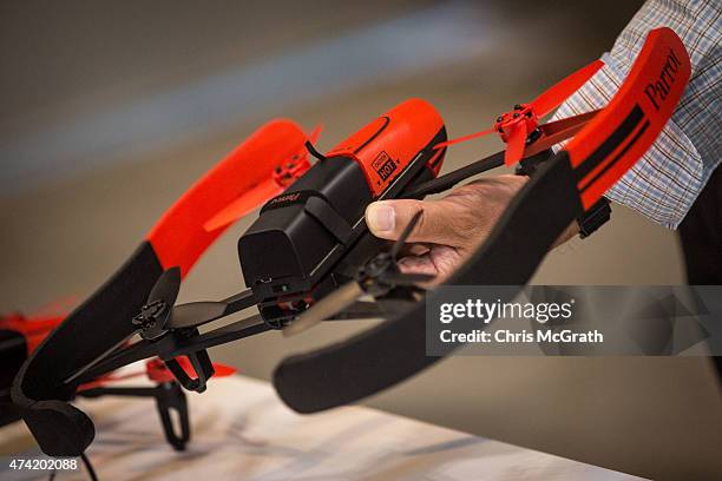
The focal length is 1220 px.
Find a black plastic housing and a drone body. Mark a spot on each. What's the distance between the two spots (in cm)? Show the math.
Black plastic housing: at (300, 231), depth ≈ 69.9 cm
Drone body: at (337, 245), depth ≈ 72.1 cm
Offset across the image ≈ 2.3 cm
Depth offset = 72.1 - 69.9 = 2.2 cm
Distance = √(offset across the image² + depth offset²) = √(2.3² + 2.2²) = 3.2 cm
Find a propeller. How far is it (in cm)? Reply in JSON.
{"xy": [530, 116], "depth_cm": 73.3}
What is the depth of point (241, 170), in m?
0.915
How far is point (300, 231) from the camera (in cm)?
69.9
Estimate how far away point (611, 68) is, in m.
0.789
